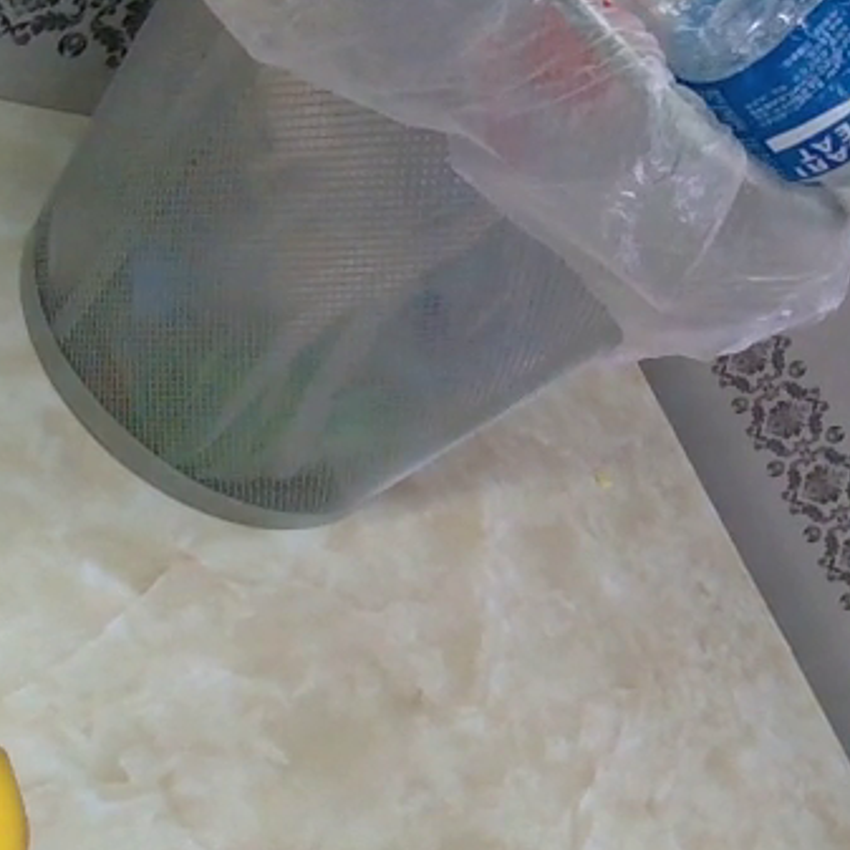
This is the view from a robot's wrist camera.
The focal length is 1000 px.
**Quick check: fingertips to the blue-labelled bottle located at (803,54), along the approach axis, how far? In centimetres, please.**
21.6cm

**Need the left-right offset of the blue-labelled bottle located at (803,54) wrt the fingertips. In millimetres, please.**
right 77mm

